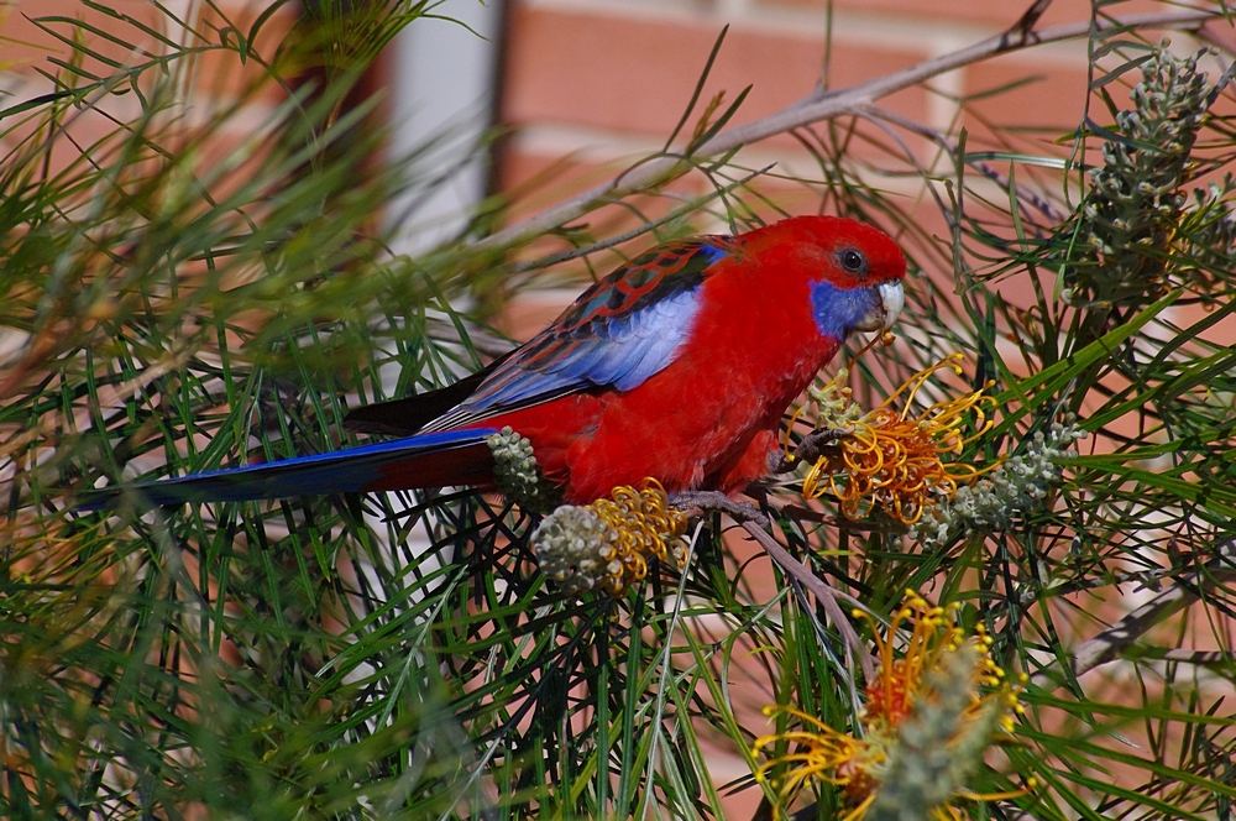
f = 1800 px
the crimson rosella parrot at (626, 377) depth (m): 0.715
the spot at (771, 387) depth (m): 0.714
the spot at (673, 296) depth (m): 0.739
the spot at (750, 339) depth (m): 0.725
the spot at (647, 278) depth (m): 0.746
